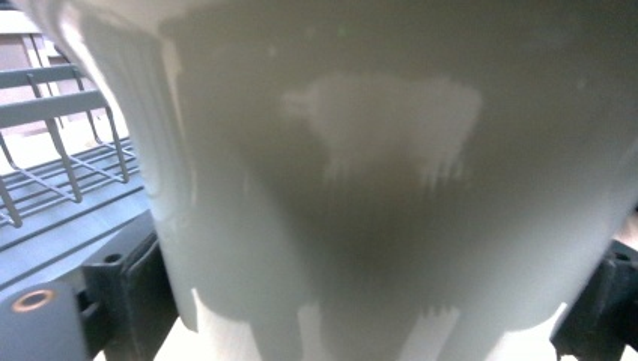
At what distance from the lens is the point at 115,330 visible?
0.213 feet

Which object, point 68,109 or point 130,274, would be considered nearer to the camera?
point 130,274

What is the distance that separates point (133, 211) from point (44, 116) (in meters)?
0.086

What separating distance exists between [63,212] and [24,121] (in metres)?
0.081

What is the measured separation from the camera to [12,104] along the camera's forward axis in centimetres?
13.7

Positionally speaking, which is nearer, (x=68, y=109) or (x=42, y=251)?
(x=68, y=109)

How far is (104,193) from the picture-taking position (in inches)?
8.76

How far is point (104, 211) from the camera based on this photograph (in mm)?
211

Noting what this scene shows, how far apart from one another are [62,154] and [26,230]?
59mm

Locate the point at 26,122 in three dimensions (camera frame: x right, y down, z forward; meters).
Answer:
(-0.128, -0.025, 0.142)

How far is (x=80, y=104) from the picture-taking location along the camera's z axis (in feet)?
0.520

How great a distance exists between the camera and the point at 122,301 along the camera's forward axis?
0.062 metres

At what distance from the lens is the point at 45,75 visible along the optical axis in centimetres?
22.3

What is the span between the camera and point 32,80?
216mm

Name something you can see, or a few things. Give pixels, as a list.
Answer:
- jug [361, 181]

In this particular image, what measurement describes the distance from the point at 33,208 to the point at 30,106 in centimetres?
9.0

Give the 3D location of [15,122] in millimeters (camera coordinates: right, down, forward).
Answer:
(-130, -25, 139)

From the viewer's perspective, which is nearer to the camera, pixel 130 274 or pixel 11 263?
pixel 130 274
